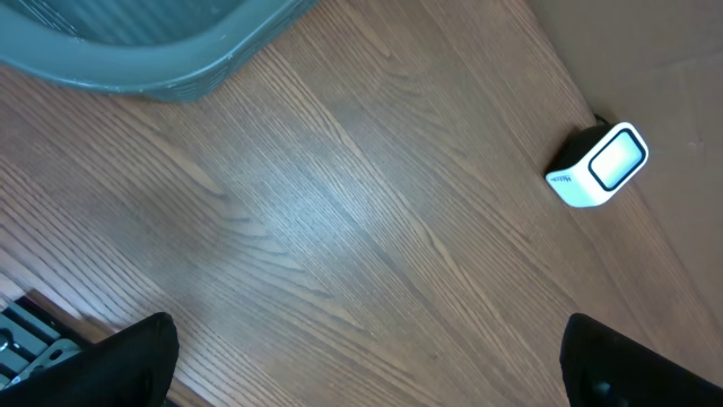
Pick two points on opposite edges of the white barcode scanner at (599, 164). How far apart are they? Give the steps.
Physical size: about 10.8 cm
Edge pixels: (572, 136), (621, 187)
Apparent size = sqrt((621 - 572)^2 + (187 - 136)^2) = 71 px
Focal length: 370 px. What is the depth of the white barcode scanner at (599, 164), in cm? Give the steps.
Depth = focal length * physical size / apparent size = 370 * 10.8 / 71 = 56.3 cm
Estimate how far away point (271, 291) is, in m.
0.445
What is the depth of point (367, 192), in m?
0.488
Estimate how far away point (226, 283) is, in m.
0.427
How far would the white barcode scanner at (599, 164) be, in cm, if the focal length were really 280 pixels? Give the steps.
Depth = focal length * physical size / apparent size = 280 * 10.8 / 71 = 42.6 cm
